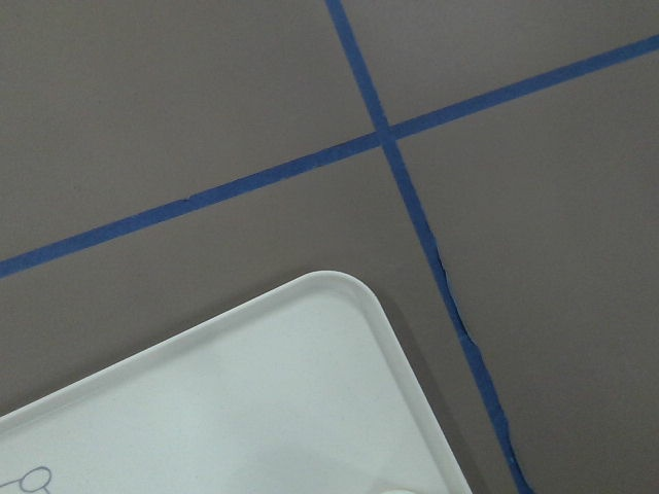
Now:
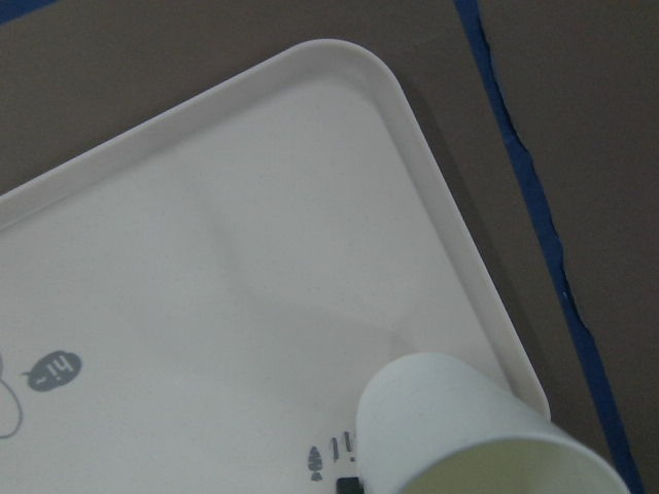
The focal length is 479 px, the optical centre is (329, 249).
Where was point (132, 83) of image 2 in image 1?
[182, 295]
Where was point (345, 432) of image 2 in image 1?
out of view
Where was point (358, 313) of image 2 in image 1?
[350, 475]
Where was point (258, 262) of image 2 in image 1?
[272, 433]
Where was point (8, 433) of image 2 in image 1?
out of view
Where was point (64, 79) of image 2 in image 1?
[131, 292]
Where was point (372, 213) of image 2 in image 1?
[360, 394]
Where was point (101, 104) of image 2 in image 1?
[157, 310]
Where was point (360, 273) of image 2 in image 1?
[351, 442]
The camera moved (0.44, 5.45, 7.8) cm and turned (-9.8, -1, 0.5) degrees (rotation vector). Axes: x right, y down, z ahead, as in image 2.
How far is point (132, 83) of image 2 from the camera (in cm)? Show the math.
Same point in image 1: (182, 295)
Lens distortion: small
Corrected for the turn = (182, 295) rotated by (9.8, 1, -0.5) degrees = (191, 214)
Shift in y = 214 - 83 = 131 px
Pixels from centre = 214 - 249 = -35 px
Depth = (focal length * move down - pixels from centre * move ahead) / shift = (479 * 5.45 - (-35) * 7.8) / 131 = (2610.55 - (-273)) / 131 = 2883.55 / 131 = 22.0 cm
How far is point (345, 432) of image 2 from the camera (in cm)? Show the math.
Same point in image 1: out of view, so can't triangulate
Estimated depth ~ 23.2 cm
